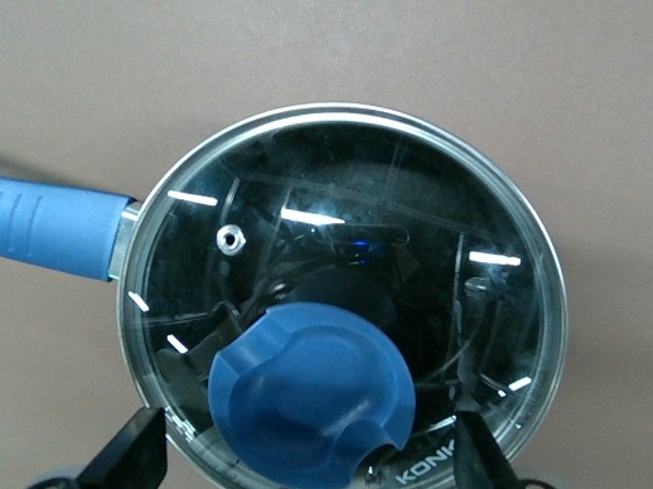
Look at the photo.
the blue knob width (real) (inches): 2.3
